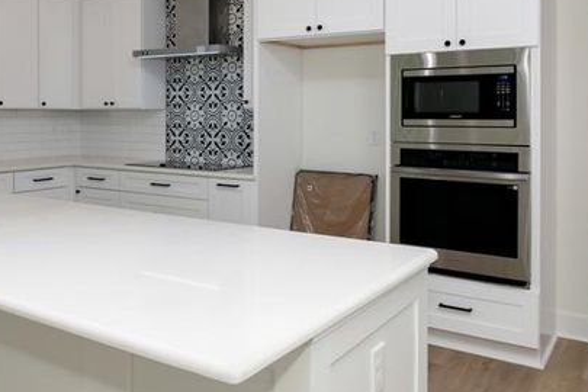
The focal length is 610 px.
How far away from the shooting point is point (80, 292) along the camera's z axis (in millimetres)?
1406

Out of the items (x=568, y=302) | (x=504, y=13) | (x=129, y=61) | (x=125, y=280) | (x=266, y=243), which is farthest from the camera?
(x=129, y=61)

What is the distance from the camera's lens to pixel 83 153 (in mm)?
5612

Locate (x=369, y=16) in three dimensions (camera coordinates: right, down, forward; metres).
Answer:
(0.43, -1.05, 3.47)

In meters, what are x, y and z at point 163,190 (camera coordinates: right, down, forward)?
(-0.96, -0.05, 4.39)

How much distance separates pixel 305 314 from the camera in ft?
4.26

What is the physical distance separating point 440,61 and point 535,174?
749 millimetres

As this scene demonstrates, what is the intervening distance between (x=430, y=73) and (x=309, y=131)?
1255 mm

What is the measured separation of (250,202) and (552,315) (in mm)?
1865

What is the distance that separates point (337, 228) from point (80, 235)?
2.35 metres

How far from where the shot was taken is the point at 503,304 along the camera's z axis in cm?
334

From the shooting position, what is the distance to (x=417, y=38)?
131 inches

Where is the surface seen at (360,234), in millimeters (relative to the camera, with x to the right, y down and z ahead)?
(419, 227, 4081)

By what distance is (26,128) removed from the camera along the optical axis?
5.16 meters

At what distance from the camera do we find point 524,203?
10.5ft

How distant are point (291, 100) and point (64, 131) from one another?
245cm

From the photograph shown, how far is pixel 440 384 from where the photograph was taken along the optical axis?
3.15 m

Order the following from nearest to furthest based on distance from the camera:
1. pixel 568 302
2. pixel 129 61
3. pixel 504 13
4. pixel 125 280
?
pixel 125 280 → pixel 504 13 → pixel 568 302 → pixel 129 61

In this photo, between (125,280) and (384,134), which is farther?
(384,134)

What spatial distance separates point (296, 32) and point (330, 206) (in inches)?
47.4

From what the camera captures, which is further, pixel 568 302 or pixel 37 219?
pixel 568 302

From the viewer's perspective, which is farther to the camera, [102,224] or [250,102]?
[250,102]

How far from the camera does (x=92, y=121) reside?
18.2 ft
